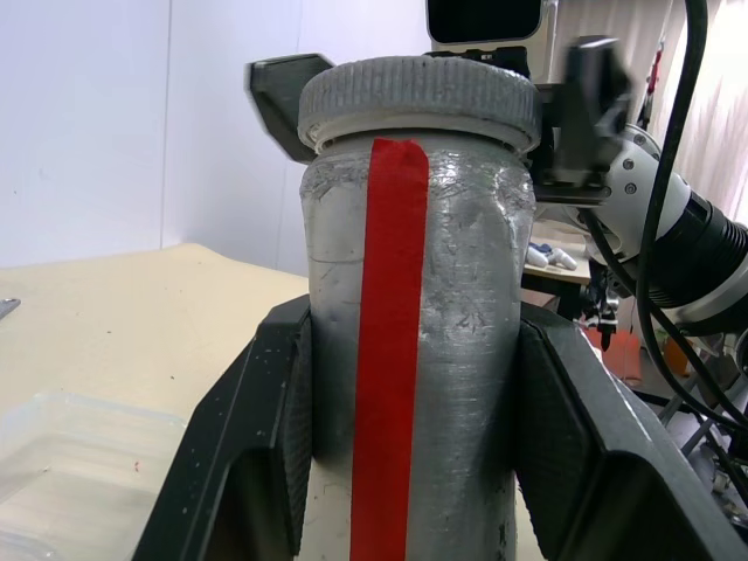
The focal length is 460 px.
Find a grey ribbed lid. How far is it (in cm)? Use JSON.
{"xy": [390, 92], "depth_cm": 7.2}
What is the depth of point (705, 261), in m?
0.24
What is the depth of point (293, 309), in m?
0.09
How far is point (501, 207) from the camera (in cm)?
7.5
